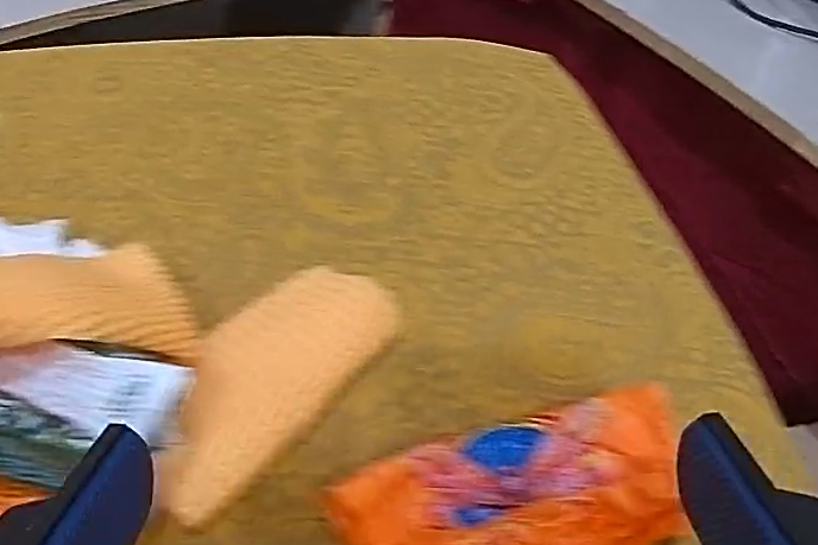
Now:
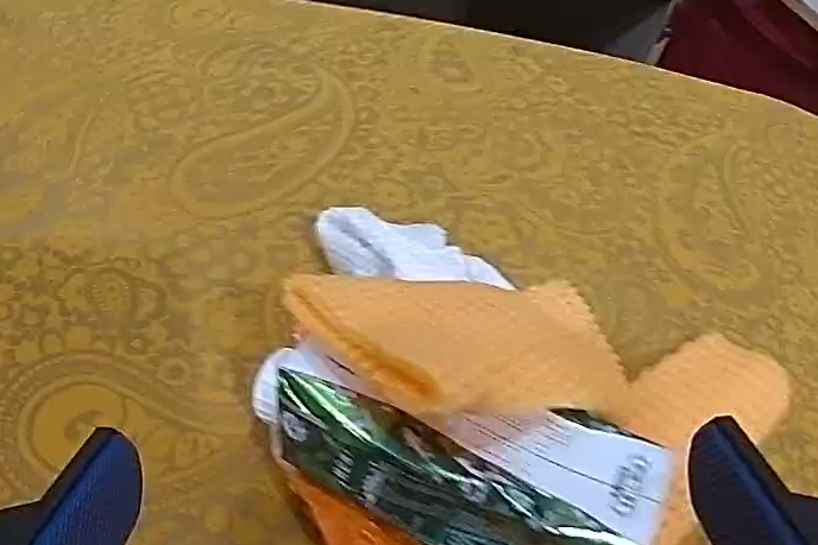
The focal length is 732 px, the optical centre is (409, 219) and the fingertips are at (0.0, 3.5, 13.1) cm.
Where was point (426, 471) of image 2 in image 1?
out of view
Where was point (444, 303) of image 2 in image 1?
out of view
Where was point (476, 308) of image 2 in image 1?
[21, 272]
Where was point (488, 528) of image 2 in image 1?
[28, 452]
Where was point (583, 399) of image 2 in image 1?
[109, 334]
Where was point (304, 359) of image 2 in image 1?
out of view
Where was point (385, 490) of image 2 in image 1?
out of view
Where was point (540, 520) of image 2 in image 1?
[48, 435]
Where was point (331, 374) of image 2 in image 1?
out of view
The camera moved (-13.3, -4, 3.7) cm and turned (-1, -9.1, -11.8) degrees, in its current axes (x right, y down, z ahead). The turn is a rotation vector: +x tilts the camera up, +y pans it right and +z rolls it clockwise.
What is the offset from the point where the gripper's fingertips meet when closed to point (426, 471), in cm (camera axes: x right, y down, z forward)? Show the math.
Same point in image 1: out of view, so can't triangulate
Depth by eye ≈ 19.8 cm
Right of the camera ≈ 0.5 cm
Down from the camera ≈ 7.1 cm
Offset = (right, down, depth) - fingertips = (0.5, 7.1, 19.8) - (0.0, 3.5, 13.1) = (0.5, 3.6, 6.7) cm
Between the fingers? no
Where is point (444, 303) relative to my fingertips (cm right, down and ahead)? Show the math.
Same point in image 1: out of view, so can't triangulate
Depth by eye ≈ 21.8 cm
Right of the camera = (x - centre x) × depth / focal length = (444 - 409) × 21.8 / 732 = 1.0 cm
Down from the camera = (y - centre y) × depth / focal length = (303 - 219) × 21.8 / 732 = 2.5 cm
Offset = (right, down, depth) - fingertips = (1.0, 2.5, 21.8) - (0.0, 3.5, 13.1) = (1.0, -1.0, 8.7) cm
Between the fingers? no
